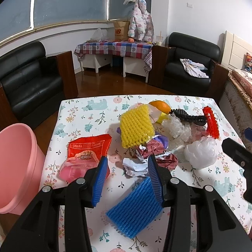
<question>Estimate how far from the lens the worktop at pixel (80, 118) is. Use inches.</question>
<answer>10.9</answer>
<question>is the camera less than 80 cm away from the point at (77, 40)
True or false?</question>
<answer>False.</answer>
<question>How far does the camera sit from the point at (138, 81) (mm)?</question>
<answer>1549</answer>
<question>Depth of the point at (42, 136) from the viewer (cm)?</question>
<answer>83.2</answer>
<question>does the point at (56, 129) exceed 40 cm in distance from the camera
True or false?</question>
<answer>False.</answer>
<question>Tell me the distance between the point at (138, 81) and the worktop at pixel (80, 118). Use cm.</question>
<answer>142.9</answer>
